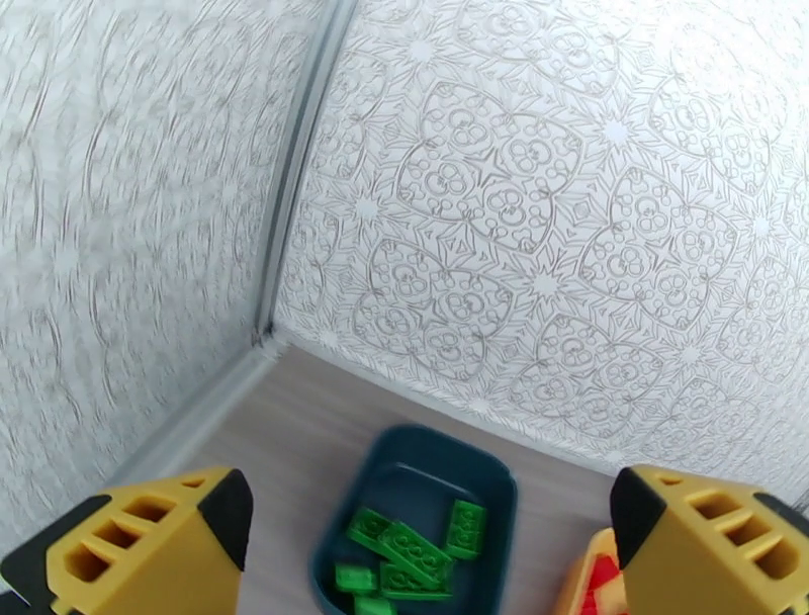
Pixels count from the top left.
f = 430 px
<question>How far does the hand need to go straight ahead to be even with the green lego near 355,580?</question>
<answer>Something like 99 mm.</answer>
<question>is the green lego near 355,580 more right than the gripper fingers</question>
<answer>no</answer>
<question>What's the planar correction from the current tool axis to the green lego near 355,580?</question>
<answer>The gripper should go 56 mm left and 271 mm down.</answer>
